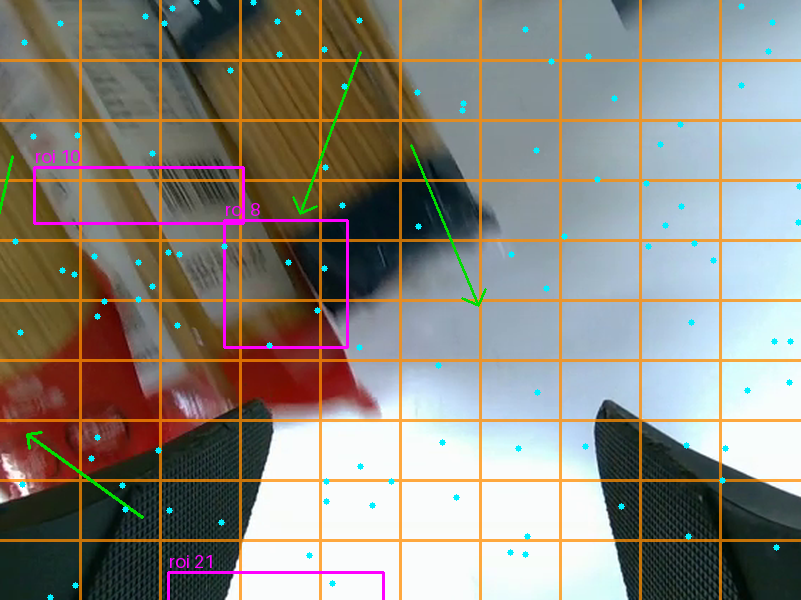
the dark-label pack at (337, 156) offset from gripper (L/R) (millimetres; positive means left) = 33
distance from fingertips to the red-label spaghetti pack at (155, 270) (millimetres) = 107
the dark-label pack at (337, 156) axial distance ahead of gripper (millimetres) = 87
